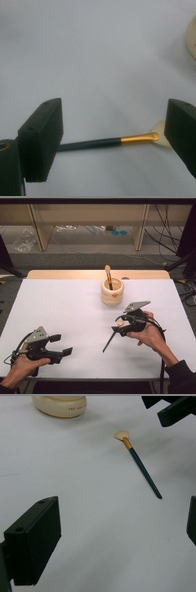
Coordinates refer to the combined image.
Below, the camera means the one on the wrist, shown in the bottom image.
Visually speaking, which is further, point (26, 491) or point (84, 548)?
point (26, 491)

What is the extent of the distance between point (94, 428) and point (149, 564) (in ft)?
0.840

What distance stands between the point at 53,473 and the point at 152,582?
0.551 ft

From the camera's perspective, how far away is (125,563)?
16.8 centimetres

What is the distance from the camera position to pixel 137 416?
15.78 inches

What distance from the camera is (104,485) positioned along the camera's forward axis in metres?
0.234

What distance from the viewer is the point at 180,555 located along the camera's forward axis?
0.183m

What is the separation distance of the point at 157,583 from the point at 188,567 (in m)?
0.042

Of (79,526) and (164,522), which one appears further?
(164,522)

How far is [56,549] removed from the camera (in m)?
0.166

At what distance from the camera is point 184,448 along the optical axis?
342 mm

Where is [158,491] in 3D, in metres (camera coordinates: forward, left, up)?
(0.237, -0.084, 0.003)

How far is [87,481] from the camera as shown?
23.4cm

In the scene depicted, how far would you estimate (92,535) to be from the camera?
0.181m

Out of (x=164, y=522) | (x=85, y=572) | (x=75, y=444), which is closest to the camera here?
(x=85, y=572)

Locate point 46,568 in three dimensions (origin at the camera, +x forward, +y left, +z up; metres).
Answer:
(0.153, 0.043, -0.064)

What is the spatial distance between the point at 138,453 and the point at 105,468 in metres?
0.080
